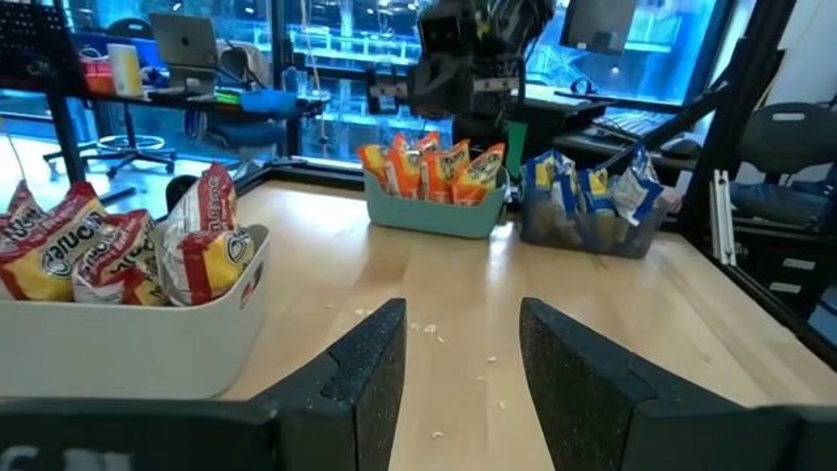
For alignment with the white tray @ [131, 332], what lateral step should the arm take?
0.188 meters left

how far do the fingers have to go forward to get to the white tray @ [131, 332]
0.124 meters

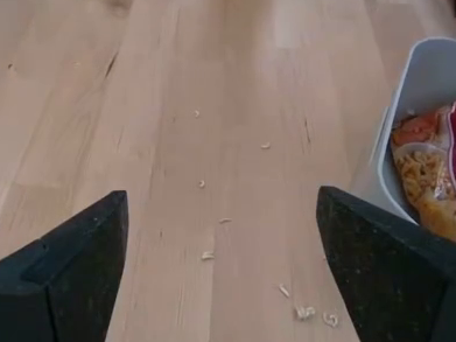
For alignment with the white tray @ [407, 113], what lateral step should the arm take?
0.145 meters right

how far do the fingers have to go forward to get to the white tray @ [407, 113]
0.160 meters

